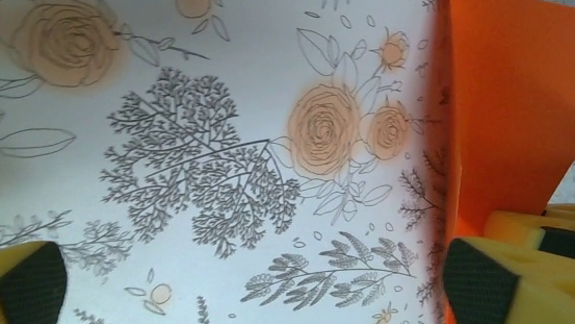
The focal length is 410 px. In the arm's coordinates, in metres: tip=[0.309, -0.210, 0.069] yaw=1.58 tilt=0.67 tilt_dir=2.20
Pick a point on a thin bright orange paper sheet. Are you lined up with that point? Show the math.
Thin bright orange paper sheet: pixel (514, 41)
Spot straight below the gripper: (166, 200)
Gap right in the image ≈ 0.172 m
Gap up in the image ≈ 0.057 m
Image right, in the arm's axes = (cos(yaw), sin(yaw)) = (cos(1.58), sin(1.58)) = (-0.009, 1.000)
Image up, in the arm's axes = (-sin(yaw), cos(yaw)) = (-1.000, -0.009)
Move = gap right × image right + gap up × image up = 0.172 × (-0.009, 1.000) + 0.057 × (-1.000, -0.009) = (-0.059, 0.171) m
Target = tip + move = (0.309, -0.210) + (-0.059, 0.171) = (0.250, -0.039) m
Length of the move = √((-0.059)² + 0.171²) = 0.181 m
Lined up (within 0.02 m)? 0.181 ≥ 0.02, so no
